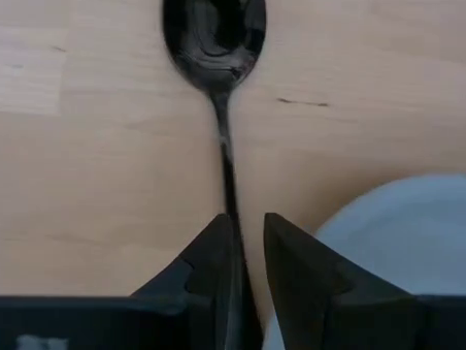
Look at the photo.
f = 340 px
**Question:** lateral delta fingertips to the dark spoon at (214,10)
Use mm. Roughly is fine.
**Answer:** Left 9 millimeters.

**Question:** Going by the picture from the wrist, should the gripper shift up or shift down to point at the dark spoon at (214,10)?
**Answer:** Up.

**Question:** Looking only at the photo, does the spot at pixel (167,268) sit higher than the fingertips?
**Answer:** No.

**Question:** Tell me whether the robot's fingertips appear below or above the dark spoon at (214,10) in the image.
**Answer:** Below.

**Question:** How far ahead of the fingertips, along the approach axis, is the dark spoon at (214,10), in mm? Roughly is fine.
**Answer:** 34 millimeters.

